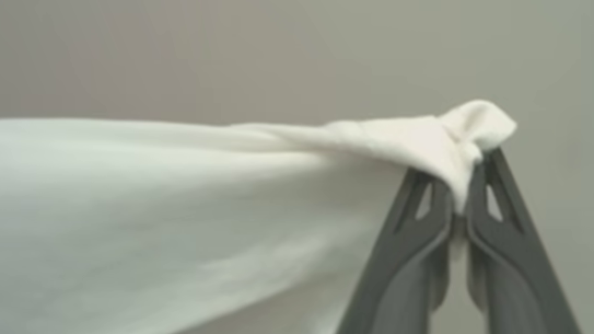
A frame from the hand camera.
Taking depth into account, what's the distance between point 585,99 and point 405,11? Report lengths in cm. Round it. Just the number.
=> 8
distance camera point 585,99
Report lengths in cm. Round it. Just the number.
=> 19
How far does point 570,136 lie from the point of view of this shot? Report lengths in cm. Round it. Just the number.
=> 20
